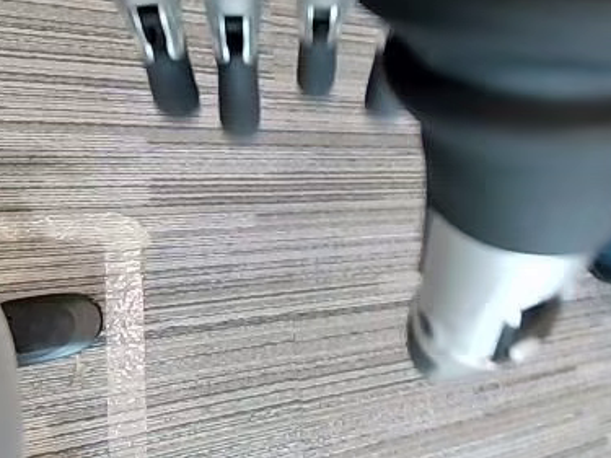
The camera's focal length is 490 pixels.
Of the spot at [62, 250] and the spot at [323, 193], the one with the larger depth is the spot at [323, 193].
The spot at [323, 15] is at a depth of 0.134 m.
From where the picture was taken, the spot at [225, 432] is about 0.616 m away.
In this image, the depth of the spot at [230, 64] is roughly 0.144 m.
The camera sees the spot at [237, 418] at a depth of 0.623 m.
